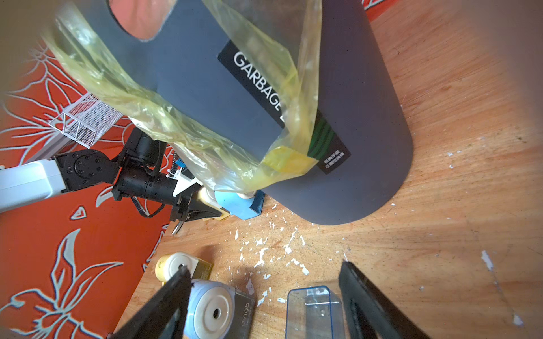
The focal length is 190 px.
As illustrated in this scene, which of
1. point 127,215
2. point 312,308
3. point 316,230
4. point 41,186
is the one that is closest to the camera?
point 312,308

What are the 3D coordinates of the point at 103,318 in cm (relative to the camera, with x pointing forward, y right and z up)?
(57.1, -48.8, -43.2)

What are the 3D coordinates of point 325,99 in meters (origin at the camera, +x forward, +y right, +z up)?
(0.133, 0.042, 0.043)

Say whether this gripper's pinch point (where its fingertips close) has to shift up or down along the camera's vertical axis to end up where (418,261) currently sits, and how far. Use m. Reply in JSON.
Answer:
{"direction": "down", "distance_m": 0.028}

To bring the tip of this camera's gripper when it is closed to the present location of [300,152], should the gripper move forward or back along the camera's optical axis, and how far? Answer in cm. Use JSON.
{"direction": "forward", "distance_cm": 3.6}

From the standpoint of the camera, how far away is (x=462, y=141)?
0.193 m

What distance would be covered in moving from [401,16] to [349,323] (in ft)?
1.719

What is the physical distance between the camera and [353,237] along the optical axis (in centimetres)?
21.7

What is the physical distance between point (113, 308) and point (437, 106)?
35.95 inches

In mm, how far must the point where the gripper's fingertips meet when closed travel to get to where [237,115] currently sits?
93

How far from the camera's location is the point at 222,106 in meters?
0.128

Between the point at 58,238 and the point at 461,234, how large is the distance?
87.9 cm

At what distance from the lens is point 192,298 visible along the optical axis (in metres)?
0.214

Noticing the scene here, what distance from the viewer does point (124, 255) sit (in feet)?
2.140

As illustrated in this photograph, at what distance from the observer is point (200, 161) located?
155 millimetres

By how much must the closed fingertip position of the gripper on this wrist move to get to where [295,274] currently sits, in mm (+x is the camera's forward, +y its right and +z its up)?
(148, 37, -80)

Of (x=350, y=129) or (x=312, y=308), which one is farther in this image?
(x=312, y=308)

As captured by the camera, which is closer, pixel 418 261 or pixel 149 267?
pixel 418 261

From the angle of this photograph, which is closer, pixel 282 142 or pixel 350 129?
pixel 282 142

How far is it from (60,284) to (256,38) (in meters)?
0.809

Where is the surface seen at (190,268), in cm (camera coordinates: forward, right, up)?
(34.5, -13.7, -17.5)

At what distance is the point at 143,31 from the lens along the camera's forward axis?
10.0 cm

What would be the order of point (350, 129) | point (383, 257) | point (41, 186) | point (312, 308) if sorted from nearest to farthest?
point (350, 129), point (383, 257), point (312, 308), point (41, 186)

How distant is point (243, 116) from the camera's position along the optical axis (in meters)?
0.132

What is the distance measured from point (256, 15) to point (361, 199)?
0.593 ft

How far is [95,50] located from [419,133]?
0.307 meters

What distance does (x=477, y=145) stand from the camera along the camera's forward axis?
0.596ft
